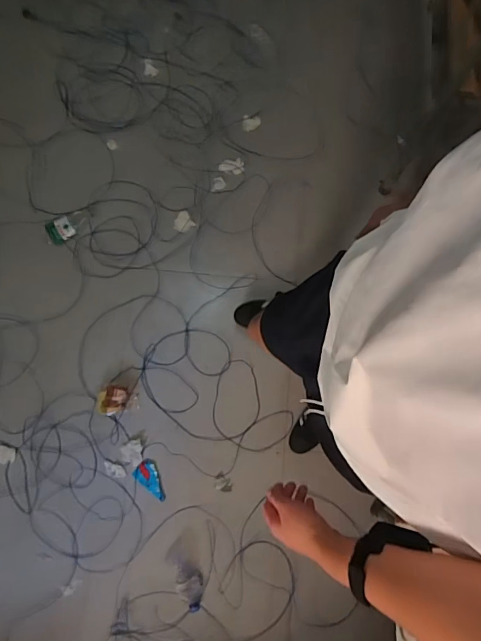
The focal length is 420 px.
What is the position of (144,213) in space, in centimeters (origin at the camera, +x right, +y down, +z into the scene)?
(-38.7, -43.1, 172.7)

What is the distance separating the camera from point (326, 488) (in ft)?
4.662

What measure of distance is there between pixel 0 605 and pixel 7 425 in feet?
1.873

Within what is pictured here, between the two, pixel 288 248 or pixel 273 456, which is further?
pixel 288 248

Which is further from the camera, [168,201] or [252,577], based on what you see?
[168,201]

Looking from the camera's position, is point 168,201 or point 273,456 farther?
point 168,201

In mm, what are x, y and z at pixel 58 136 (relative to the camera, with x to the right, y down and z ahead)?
(-790, -800, 1876)

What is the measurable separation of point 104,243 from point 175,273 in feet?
1.055

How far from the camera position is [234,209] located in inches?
67.81

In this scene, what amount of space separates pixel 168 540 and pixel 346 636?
67.0 cm

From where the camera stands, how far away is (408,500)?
398 millimetres

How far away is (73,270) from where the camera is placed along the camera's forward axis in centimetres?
175.2

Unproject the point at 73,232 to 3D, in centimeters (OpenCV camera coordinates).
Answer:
(-66.3, -35.2, 171.3)

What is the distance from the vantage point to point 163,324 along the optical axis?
1.603 metres

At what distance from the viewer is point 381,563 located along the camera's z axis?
441 mm

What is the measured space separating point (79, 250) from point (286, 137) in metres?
0.978

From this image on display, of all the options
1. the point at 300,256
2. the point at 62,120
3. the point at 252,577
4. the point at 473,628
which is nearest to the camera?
the point at 473,628

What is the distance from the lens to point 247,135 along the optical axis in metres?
1.796

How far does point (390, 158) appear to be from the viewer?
5.743 feet

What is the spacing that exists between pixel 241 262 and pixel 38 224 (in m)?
0.835

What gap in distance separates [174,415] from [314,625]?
2.744ft

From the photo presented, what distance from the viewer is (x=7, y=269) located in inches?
65.97

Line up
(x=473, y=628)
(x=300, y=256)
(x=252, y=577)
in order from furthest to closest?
1. (x=300, y=256)
2. (x=252, y=577)
3. (x=473, y=628)
